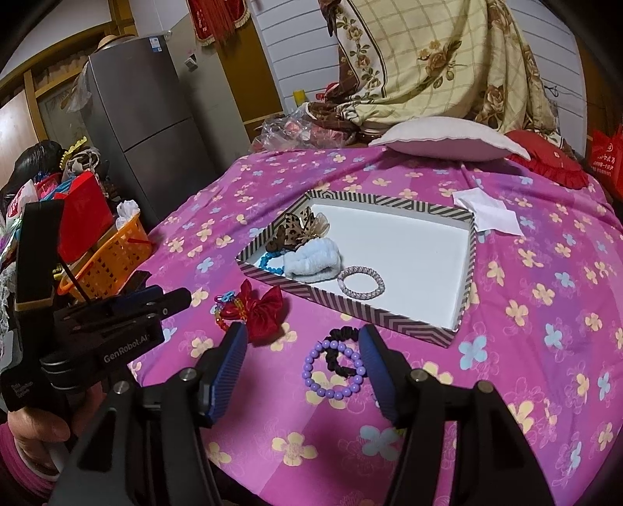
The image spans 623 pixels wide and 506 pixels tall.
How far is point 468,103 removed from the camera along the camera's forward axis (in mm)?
567

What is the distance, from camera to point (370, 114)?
0.76m

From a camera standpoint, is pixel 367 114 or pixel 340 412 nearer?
pixel 340 412

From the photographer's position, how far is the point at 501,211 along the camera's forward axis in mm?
311

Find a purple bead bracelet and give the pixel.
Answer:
(333,372)

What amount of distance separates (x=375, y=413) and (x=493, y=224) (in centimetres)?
34.4

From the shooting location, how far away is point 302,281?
1.095 feet

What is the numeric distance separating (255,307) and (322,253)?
0.12m

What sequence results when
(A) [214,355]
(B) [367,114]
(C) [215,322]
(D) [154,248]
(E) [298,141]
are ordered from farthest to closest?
(E) [298,141], (B) [367,114], (D) [154,248], (C) [215,322], (A) [214,355]

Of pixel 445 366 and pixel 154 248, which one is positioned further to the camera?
pixel 154 248

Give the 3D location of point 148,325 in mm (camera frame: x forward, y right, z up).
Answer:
(118, -90, -35)

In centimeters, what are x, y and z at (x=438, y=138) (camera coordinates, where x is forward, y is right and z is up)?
(42.8, 32.1, 29.7)

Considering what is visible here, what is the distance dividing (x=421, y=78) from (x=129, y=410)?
1120 millimetres

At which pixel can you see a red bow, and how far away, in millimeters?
[265,308], 305 millimeters

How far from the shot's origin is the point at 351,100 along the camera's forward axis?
0.86 metres

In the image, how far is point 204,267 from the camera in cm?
44.4

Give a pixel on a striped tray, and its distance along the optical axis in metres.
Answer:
(351, 311), 0.274 metres

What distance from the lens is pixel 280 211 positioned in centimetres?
52.7

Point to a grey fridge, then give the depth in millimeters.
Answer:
[148, 117], 949 millimeters

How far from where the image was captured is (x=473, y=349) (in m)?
0.20

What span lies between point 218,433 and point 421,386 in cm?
24.1
